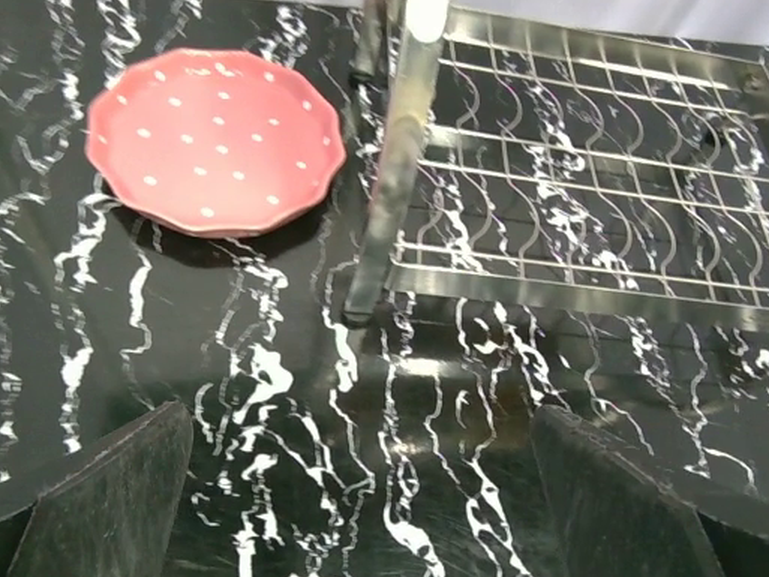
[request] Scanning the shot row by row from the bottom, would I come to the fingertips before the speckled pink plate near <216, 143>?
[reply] Yep.
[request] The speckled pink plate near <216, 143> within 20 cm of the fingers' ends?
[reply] Nope.
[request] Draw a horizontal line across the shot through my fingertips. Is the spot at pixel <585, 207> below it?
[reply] Nope.
